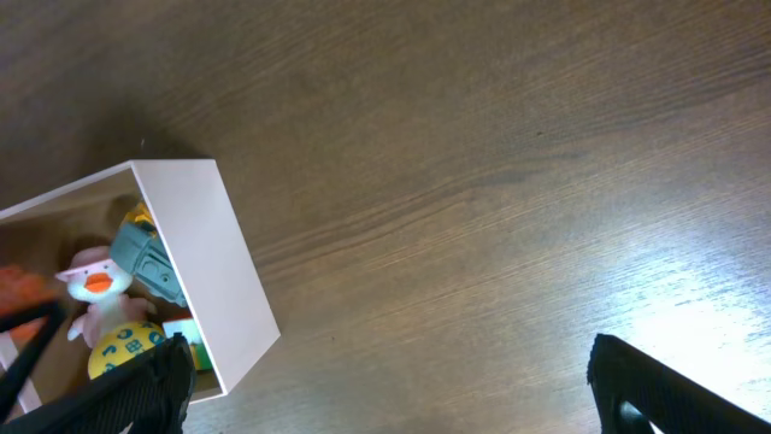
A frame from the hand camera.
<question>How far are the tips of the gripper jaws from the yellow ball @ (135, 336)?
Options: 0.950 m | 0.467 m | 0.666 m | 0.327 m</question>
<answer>0.327 m</answer>
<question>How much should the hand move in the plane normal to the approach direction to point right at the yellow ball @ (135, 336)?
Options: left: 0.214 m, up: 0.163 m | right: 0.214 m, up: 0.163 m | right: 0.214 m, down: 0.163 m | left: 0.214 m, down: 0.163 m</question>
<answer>left: 0.214 m, down: 0.163 m</answer>
